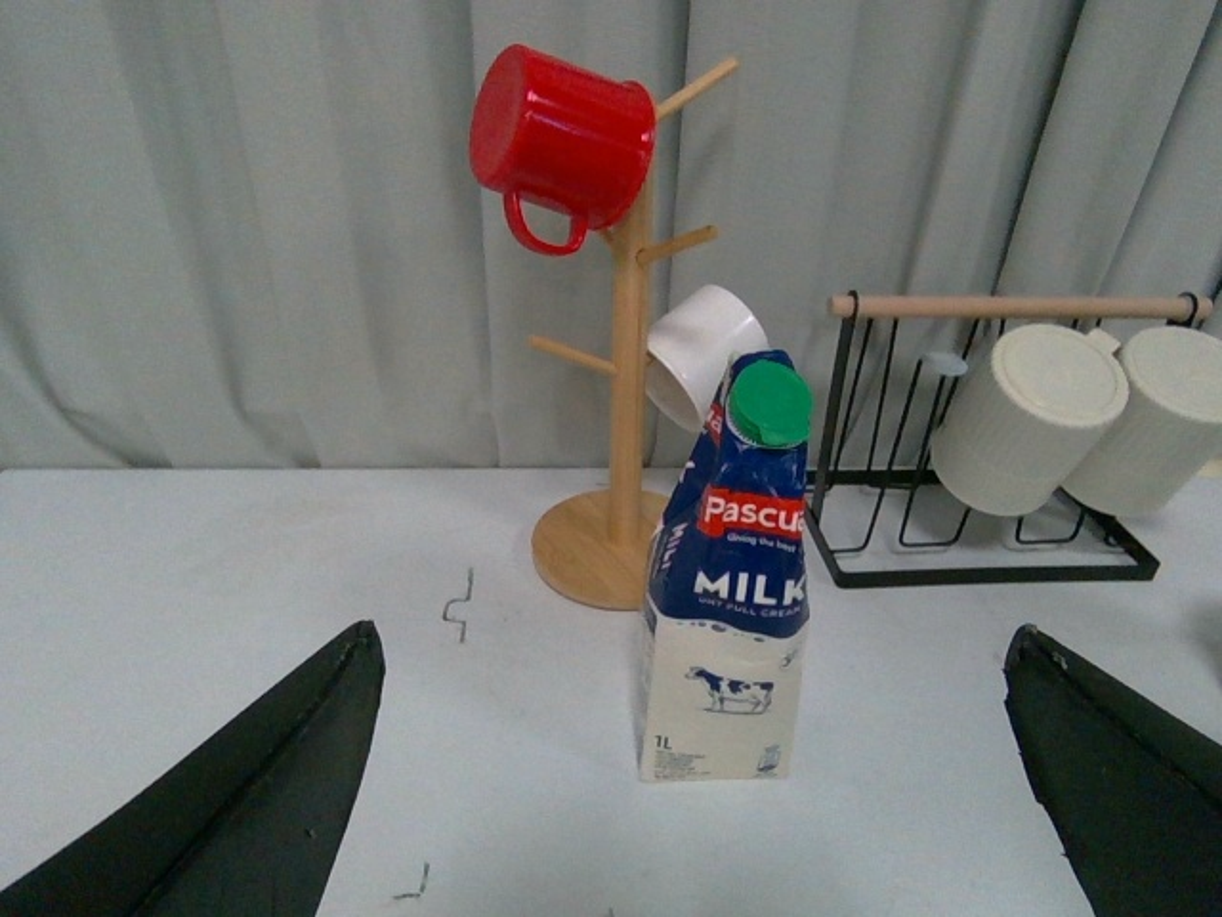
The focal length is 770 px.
1. Give the true size of the small white mug @ (x=1028, y=411) along its longest axis. [cm] Reply in plain English.
Around 12.6cm, longest side.
2. What's nearer the camera in this picture, the cup @ (x=562, y=134) or the small white mug @ (x=1028, y=411)? Reply in plain English.
The cup is nearer.
3. Is the breadth of the small white mug @ (x=1028, y=411) smaller than 3cm? Return a boolean.
False
4. Planning a pinch grasp: is the cup @ (x=562, y=134) narrower than the 20cm finger gap? Return a boolean.
True
